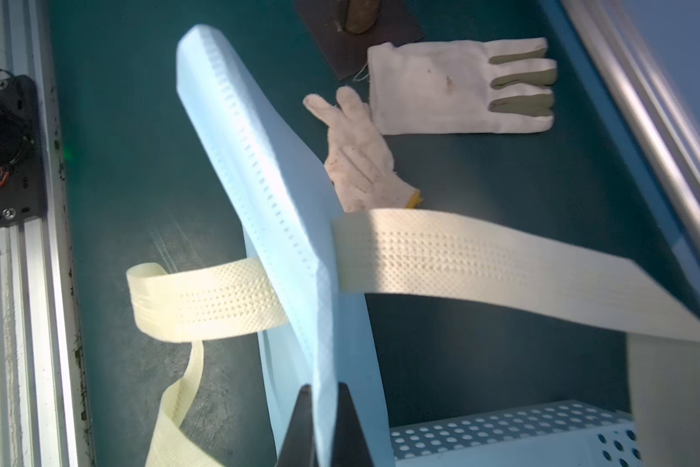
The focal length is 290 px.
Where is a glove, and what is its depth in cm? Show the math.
Position in the image: (457, 86)
Opposite edges: (369, 90), (549, 84)
Span in the image = √((549 - 369)² + (90 - 84)²) = 180 px
Physical span ≈ 24.9 cm
Distance from the camera = focal length · physical span / span in the image = 290 · 24.9 / 180 = 40.1 cm
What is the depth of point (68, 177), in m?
0.38
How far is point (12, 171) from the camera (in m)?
0.36
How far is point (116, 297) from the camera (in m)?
0.35
